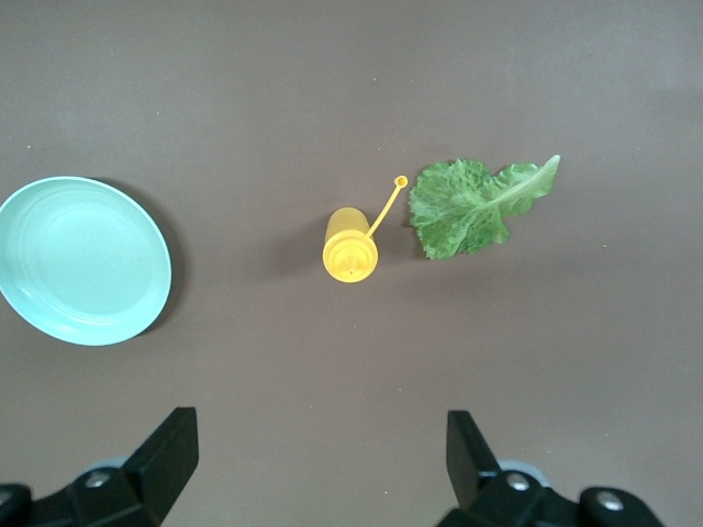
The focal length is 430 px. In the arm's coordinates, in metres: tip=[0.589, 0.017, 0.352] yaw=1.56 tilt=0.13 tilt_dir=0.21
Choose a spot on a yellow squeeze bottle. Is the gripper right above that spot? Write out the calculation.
Yellow squeeze bottle: at (349, 253)
Spot straight below the gripper: (331, 276)
Gap right in the image ≈ 0.016 m
Gap up in the image ≈ 0.020 m
Image right, in the arm's axes = (cos(yaw), sin(yaw)) = (cos(1.56), sin(1.56)) = (0.011, 1.000)
Image up, in the arm's axes = (-sin(yaw), cos(yaw)) = (-1.000, 0.011)
Move = gap right × image right + gap up × image up = 0.016 × (0.011, 1.000) + 0.020 × (-1.000, 0.011) = (-0.020, 0.016) m
Target = tip + move = (0.589, 0.017) + (-0.020, 0.016) = (0.569, 0.033) m
Length of the move = √((-0.020)² + 0.016²) = 0.026 m
Lined up (within 0.02 m)? 0.026 ≥ 0.02, so no
